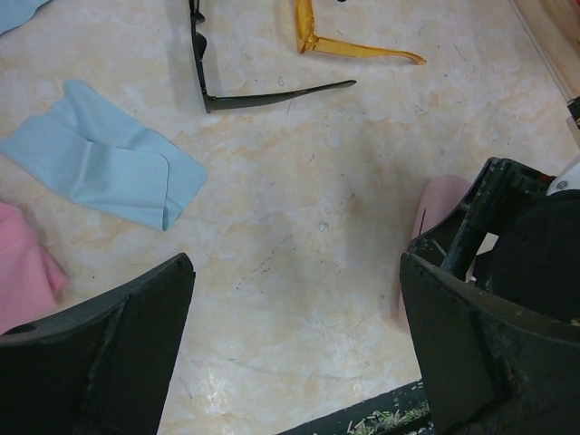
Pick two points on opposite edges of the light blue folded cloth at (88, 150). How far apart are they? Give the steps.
Physical size: about 13.5 cm
Edges: (36, 115), (179, 211)
Size in the image = sqrt((179 - 36)^2 + (211 - 115)^2) = 172 px
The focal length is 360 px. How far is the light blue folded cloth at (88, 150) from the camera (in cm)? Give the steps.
Distance = focal length * physical size / size in the image = 360 * 13.5 / 172 = 28.3 cm
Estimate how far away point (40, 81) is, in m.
0.284
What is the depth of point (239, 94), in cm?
32.9
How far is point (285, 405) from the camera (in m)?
0.300
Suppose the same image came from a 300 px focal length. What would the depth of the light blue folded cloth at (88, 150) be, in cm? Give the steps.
Distance = focal length * physical size / size in the image = 300 * 13.5 / 172 = 23.5 cm
